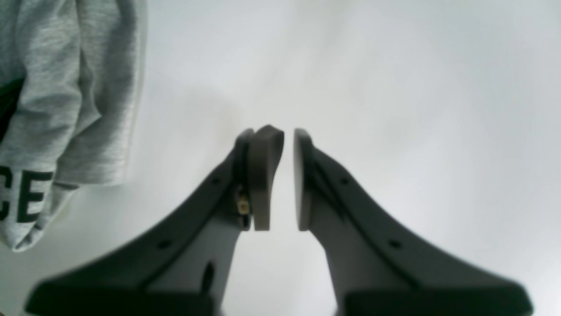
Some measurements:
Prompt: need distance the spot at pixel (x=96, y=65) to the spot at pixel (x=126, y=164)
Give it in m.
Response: 0.087m.

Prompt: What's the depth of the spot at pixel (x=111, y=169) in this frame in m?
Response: 0.209m.

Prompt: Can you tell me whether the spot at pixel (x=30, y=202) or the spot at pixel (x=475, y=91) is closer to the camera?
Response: The spot at pixel (x=30, y=202).

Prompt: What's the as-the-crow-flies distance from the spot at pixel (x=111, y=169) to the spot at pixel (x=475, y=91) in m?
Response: 0.356m.

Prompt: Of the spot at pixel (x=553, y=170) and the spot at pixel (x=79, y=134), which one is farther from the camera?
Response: The spot at pixel (x=553, y=170).

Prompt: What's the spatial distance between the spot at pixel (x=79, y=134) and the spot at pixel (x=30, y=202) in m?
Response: 0.063m.

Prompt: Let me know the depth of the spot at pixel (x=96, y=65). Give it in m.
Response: 0.201m.

